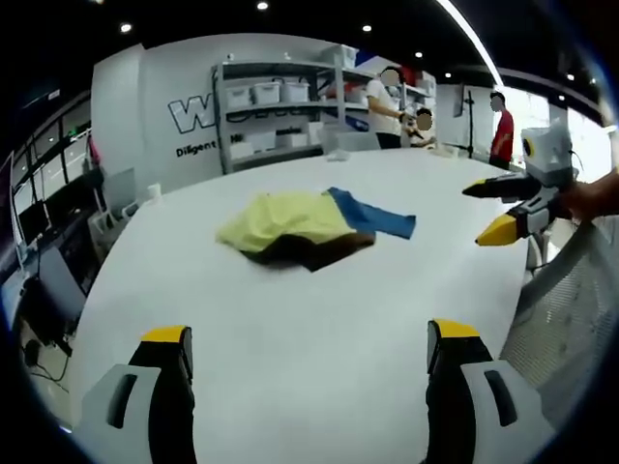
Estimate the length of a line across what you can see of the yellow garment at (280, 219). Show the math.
Physical size ≈ 24.9 cm
Edges: (221, 227), (339, 212)
Size in the image = √((339 − 221)² + (227 − 212)²) = 119 px
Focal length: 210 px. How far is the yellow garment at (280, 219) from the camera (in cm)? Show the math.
Distance from the camera = focal length × physical size ÷ size in the image = 210 × 24.9 ÷ 119 = 43.9 cm
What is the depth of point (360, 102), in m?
2.634
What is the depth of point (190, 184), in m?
2.236
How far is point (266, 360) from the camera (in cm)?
17.4
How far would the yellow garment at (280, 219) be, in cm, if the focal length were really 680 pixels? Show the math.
Distance from the camera = focal length × physical size ÷ size in the image = 680 × 24.9 ÷ 119 = 142.3 cm
